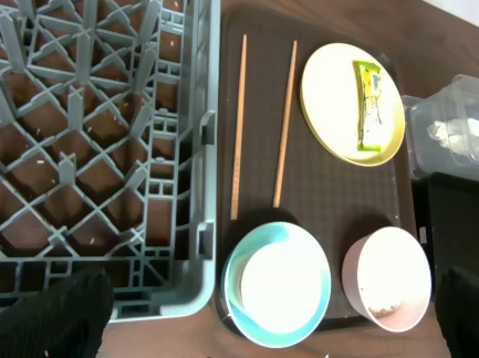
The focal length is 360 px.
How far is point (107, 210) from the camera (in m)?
0.337
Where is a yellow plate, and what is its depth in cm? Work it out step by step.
Pixel: (329, 83)
Opposite edges: (322, 46), (381, 164)
Span in the image = sqrt((381 - 322)^2 + (164 - 46)^2) = 132 px
Physical span ≈ 18.6 cm
Distance from the camera = focal length * physical span / span in the image = 360 * 18.6 / 132 = 50.7 cm
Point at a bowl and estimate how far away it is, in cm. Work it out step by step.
Pixel: (385, 275)
Opposite edges: (366, 237), (412, 328)
Span in the image = sqrt((412 - 366)^2 + (328 - 237)^2) = 102 px
Physical span ≈ 12.0 cm
Distance from the camera = focal length * physical span / span in the image = 360 * 12.0 / 102 = 42.4 cm
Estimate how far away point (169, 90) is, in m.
0.395
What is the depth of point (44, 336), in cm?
7.2
